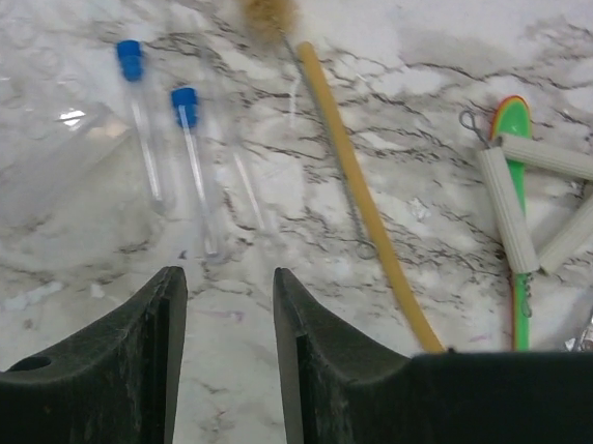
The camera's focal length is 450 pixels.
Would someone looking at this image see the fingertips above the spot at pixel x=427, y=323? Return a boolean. true
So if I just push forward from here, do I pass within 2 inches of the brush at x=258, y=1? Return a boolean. true
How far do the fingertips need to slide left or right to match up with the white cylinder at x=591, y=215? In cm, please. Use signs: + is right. 15.4
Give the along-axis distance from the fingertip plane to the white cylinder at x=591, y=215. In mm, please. 43
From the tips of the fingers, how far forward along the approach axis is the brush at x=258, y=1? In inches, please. 5.1
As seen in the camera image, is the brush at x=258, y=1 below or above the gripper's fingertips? above
